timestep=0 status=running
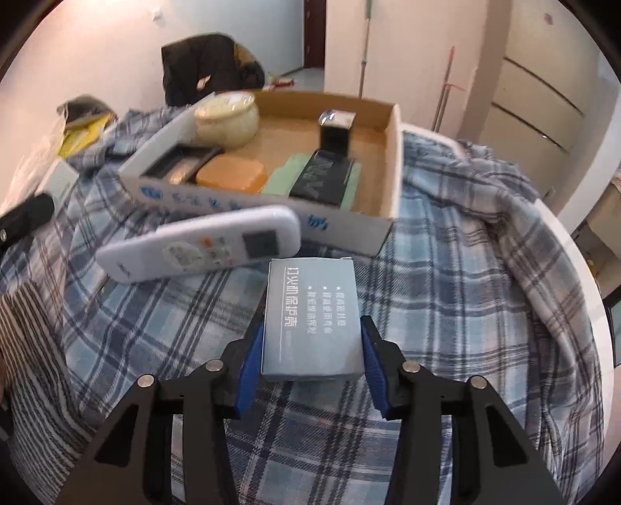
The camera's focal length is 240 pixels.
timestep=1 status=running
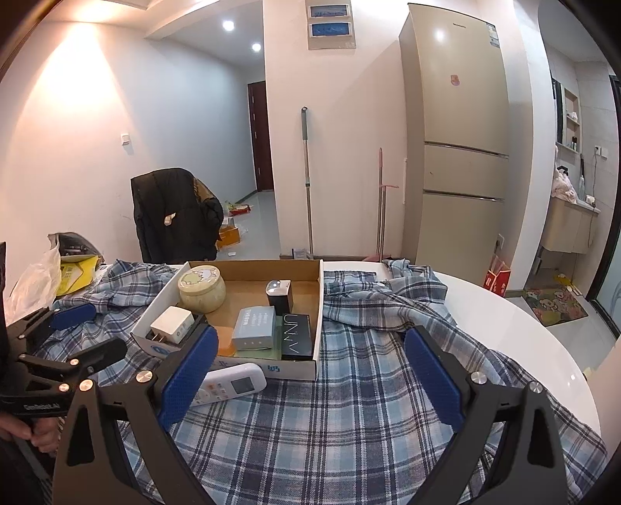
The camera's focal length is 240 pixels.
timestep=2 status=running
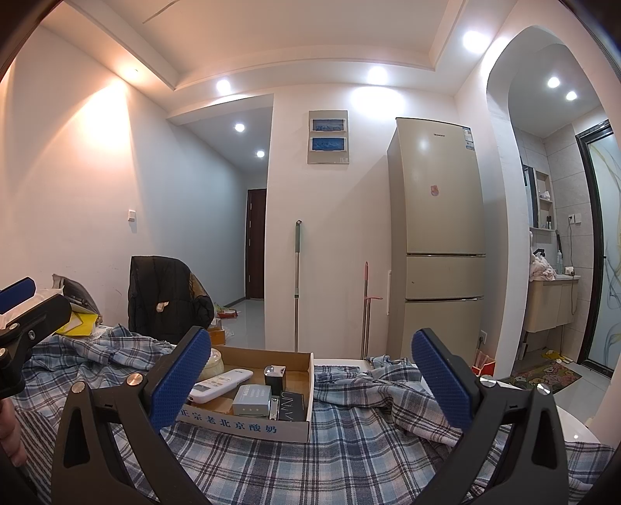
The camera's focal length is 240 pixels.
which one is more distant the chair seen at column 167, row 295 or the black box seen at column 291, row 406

chair

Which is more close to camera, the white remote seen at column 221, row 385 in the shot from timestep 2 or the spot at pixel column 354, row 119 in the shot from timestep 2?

white remote seen at column 221, row 385 in the shot from timestep 2

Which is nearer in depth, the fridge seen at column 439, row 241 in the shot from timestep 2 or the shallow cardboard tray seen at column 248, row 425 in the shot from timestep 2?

shallow cardboard tray

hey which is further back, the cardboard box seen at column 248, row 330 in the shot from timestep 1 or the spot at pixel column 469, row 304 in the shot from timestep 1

spot at pixel column 469, row 304 in the shot from timestep 1

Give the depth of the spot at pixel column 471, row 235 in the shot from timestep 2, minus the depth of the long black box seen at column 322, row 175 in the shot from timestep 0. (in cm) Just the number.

96.8

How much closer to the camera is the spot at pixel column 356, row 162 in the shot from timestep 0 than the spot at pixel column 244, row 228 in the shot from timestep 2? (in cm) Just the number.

435.0

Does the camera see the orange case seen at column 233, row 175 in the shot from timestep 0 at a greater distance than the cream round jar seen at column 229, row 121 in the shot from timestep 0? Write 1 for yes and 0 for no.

0

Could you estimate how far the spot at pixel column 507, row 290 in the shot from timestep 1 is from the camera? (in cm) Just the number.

126.9

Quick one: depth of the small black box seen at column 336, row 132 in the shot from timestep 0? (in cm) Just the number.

18.8

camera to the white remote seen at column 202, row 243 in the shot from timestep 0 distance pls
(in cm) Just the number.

12.7

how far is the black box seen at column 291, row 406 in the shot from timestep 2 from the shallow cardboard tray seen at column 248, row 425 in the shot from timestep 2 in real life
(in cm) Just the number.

6.7

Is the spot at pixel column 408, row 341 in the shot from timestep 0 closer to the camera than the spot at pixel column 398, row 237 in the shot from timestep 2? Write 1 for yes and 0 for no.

1

